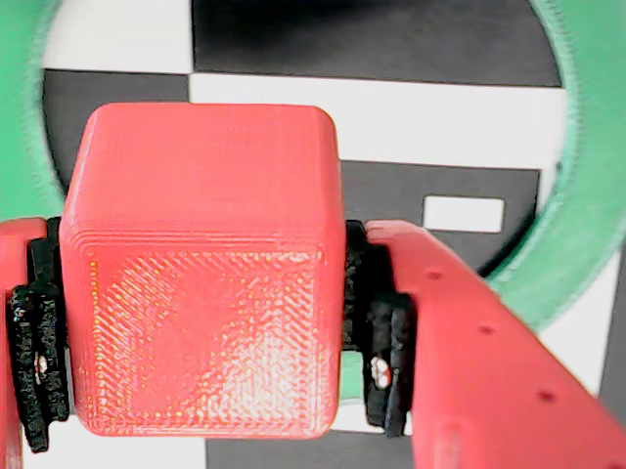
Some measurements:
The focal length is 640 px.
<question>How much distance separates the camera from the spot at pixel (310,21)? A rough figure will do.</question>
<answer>about 96 mm</answer>
